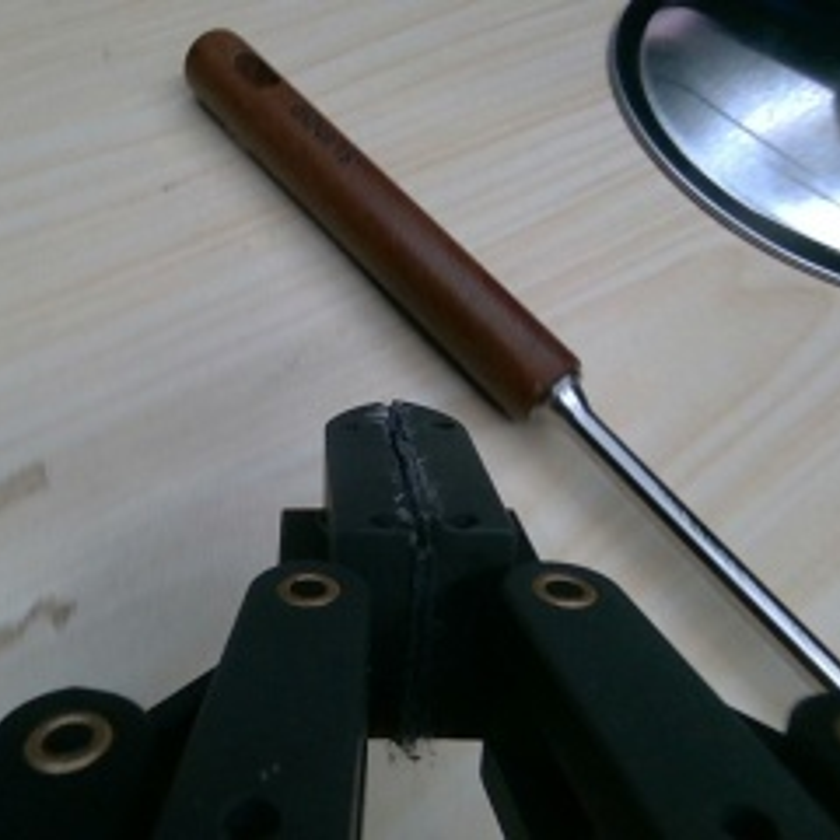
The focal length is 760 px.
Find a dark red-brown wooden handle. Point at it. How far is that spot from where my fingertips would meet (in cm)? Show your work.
Where the fingertips would meet: at (391, 463), depth ≈ 11.2 cm
Dark red-brown wooden handle: at (509, 355), depth ≈ 15.5 cm
Forward = object depth − fingertip depth = 15.5 − 11.2 = 4.3 cm
Right of the fingertips ≈ 2.8 cm
Down from the fingertips ≈ -2.0 cm
Total distance = √(forward² + right² + down²) = √(4.3² + 2.8² + (-2.0)²) = 5.5 cm
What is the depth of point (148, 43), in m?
0.212
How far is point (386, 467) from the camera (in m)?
0.088
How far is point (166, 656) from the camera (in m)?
0.132
